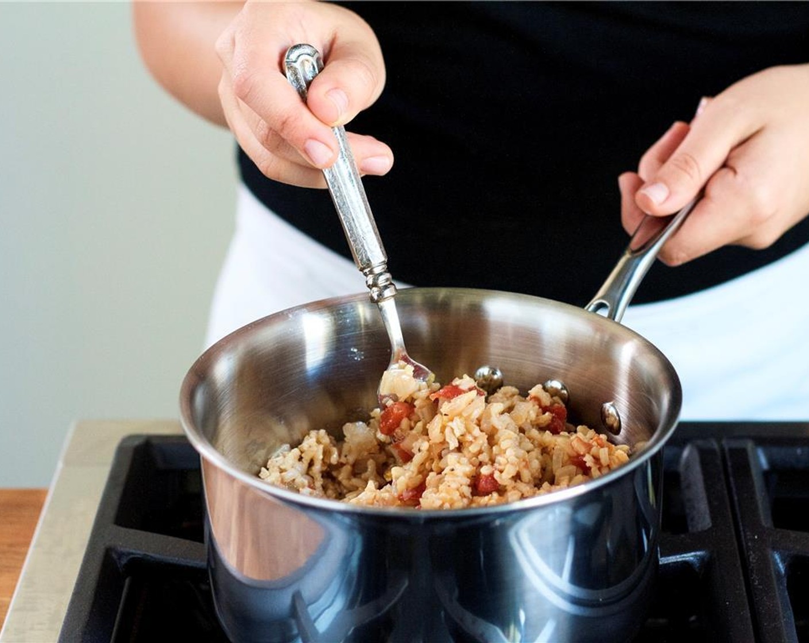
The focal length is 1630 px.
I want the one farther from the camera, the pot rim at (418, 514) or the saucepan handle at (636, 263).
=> the saucepan handle
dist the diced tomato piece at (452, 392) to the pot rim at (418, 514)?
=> 120 mm
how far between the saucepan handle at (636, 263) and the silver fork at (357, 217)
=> 143 mm
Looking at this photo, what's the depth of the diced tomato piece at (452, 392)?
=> 660 mm
